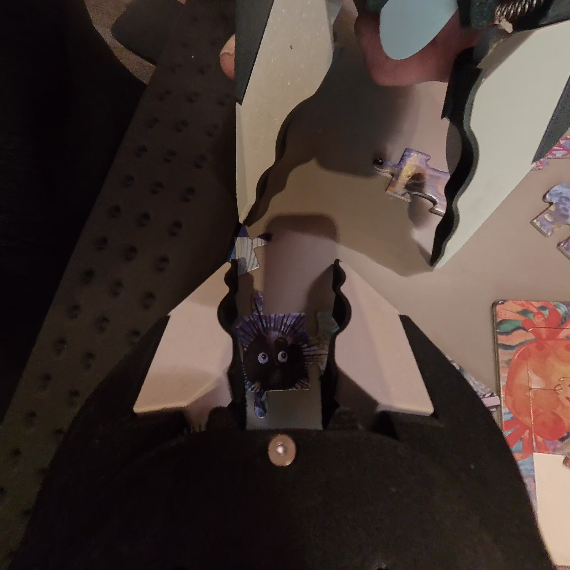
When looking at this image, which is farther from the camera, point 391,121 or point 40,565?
point 391,121

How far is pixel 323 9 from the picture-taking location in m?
0.074

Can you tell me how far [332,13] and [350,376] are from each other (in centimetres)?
12.0

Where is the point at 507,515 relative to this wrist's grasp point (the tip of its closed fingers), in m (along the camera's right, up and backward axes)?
(0.041, -0.058, 0.108)

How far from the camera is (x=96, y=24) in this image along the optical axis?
1092 millimetres

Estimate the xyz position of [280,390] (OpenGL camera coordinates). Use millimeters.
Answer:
(-3, -65, -147)

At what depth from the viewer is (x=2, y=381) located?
14.1 cm

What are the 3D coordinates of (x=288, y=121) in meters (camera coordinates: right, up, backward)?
(0.001, 0.072, -0.105)

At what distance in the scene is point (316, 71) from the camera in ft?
0.280

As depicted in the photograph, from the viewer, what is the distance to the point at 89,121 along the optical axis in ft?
0.468

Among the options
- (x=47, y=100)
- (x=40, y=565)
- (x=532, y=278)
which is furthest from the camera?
(x=532, y=278)

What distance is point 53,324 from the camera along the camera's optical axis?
0.468 feet

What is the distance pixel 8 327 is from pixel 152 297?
0.080 meters

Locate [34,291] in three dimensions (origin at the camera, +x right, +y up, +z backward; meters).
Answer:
(-0.146, -0.004, -0.140)

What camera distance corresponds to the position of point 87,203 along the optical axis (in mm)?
152

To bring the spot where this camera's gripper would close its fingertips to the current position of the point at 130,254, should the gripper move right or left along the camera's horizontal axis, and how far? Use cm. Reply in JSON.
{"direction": "left", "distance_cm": 9.3}

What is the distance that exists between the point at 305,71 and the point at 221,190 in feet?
0.252

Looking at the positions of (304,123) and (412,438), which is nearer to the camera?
(412,438)

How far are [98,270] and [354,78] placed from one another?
21.3cm

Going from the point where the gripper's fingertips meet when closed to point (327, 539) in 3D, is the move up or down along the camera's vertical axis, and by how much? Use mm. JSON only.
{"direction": "down", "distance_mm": 56}

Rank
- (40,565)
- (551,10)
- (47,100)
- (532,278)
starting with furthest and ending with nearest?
(532,278)
(47,100)
(551,10)
(40,565)

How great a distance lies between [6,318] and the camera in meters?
0.132

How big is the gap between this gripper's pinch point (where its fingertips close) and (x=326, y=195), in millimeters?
53

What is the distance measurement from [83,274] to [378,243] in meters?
0.183

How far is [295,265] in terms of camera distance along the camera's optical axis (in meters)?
0.156

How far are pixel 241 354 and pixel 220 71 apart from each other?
18.2 centimetres

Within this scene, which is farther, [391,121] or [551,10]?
[391,121]
